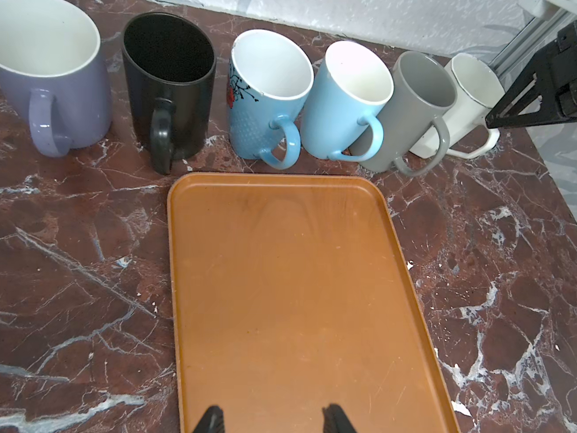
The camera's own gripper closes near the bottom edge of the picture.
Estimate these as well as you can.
Would you say the lilac mug at pixel (35, 37) is left or right of the gripper?
Answer: Left.
In the direction the gripper is pointing, how far off is the plain blue mug at pixel (336, 118)?
Answer: 294 millimeters.
How far past the fingertips, in the pointing direction, is the black mug at pixel (168, 50)?
Answer: 285 millimeters.
What is the remaining forward travel for the fingers to reach the lilac mug at pixel (35, 37)?
Answer: 260 millimeters.
Robot, how far are your fingertips from the tray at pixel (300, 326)?
Answer: 214 millimeters.
